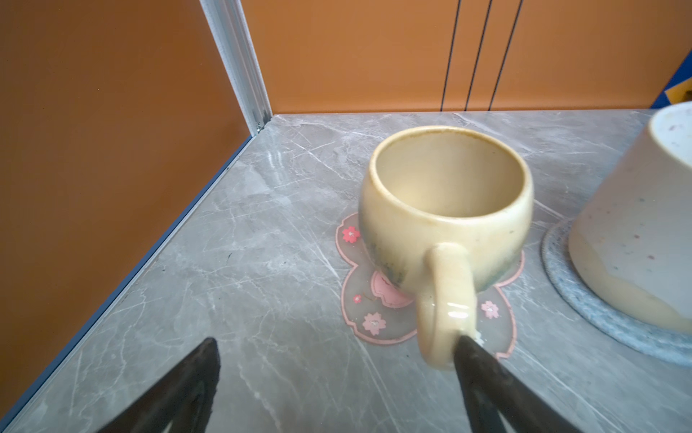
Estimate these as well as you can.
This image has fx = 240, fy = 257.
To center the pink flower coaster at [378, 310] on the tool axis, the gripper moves 1.3 in right and 2.1 in down.
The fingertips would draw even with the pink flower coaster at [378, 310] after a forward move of 2.7 in.
